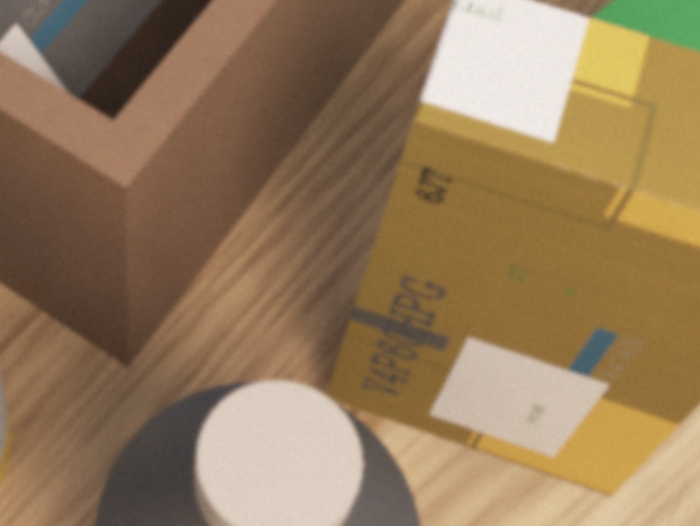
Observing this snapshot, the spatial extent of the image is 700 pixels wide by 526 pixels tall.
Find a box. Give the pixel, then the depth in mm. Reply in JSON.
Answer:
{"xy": [588, 237], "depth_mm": 347}

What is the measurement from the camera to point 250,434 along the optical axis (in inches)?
11.22

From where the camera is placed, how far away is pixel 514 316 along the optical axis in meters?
0.391

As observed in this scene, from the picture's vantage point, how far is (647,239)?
0.340 meters

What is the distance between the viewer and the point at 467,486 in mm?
473
